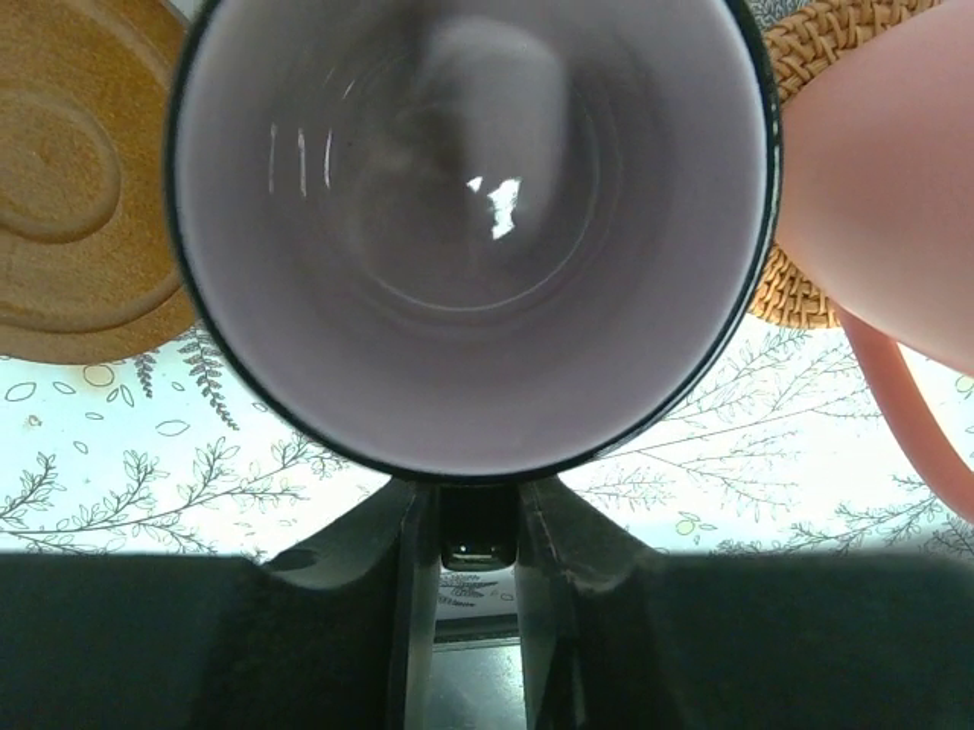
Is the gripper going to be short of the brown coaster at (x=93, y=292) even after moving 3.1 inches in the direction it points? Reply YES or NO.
NO.

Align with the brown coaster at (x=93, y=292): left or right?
Left.

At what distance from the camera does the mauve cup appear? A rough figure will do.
6 inches.

